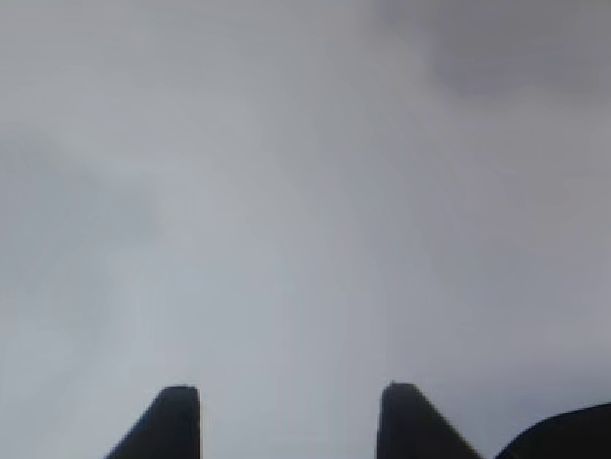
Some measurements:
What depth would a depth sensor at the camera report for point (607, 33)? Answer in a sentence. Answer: The distance between the camera and point (607, 33) comes out to 29.7 cm.
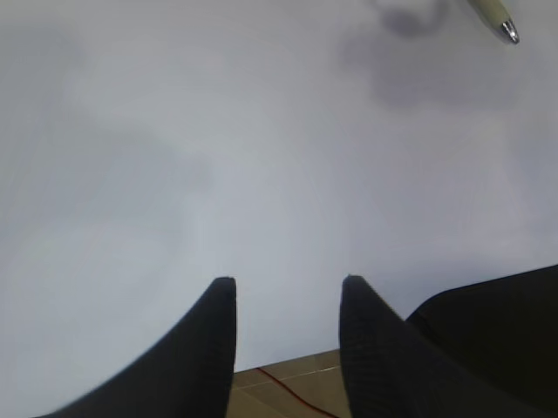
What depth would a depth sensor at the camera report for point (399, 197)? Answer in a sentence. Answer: The distance between the camera and point (399, 197) comes out to 30.1 cm.
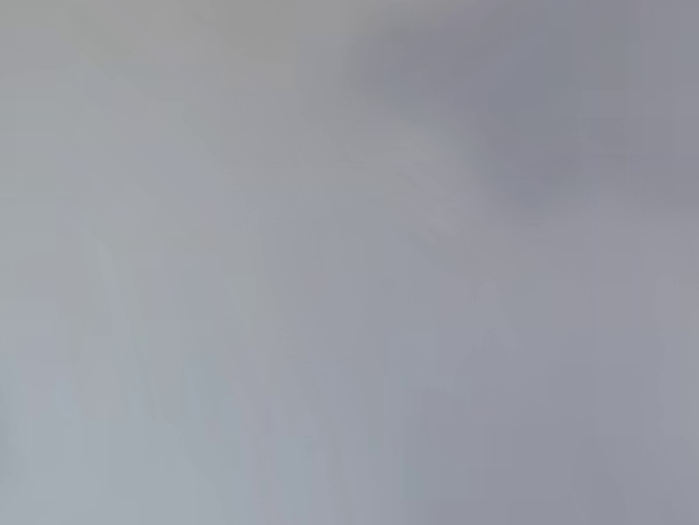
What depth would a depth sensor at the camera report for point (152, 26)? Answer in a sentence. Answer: The distance between the camera and point (152, 26) comes out to 32.9 cm.
